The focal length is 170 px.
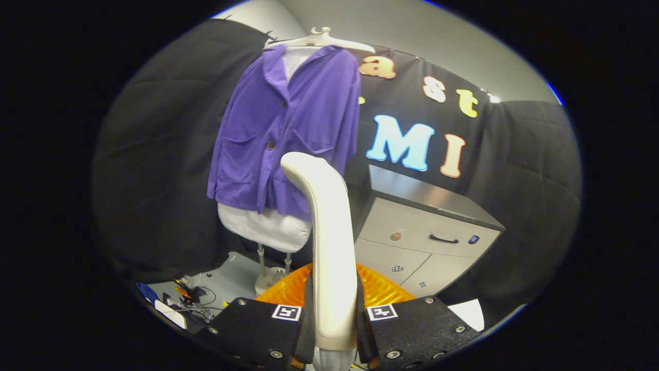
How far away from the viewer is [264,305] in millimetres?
62

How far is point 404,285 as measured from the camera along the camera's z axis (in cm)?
54.0

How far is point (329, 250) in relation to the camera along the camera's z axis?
0.361 feet

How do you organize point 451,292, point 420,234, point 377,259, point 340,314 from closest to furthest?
point 340,314
point 420,234
point 377,259
point 451,292

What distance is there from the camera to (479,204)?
793 millimetres

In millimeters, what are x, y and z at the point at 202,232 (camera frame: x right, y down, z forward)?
(-889, 312, 845)

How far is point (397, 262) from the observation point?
478 mm

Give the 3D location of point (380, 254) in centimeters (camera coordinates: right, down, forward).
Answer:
(14.0, 21.9, 47.1)

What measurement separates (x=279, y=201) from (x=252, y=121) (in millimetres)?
257

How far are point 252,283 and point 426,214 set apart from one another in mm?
1309

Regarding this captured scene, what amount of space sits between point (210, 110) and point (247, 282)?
141.7 cm

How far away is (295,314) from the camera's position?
0.06m

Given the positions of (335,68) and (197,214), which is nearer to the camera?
(335,68)

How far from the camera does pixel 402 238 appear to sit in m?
0.43

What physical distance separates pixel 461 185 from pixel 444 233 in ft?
2.38

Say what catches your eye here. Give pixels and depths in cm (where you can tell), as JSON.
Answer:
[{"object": "white padded board", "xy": [265, 230], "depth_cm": 44.8}, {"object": "garment steamer", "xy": [329, 242], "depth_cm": 11.4}, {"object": "white hanger", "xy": [322, 40]}, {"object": "purple buttoned jacket", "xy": [288, 129], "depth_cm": 36.4}, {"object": "grey cabinet", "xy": [427, 232], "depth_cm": 41.6}]

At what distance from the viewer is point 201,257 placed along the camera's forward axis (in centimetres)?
85.0

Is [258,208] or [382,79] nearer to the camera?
[258,208]
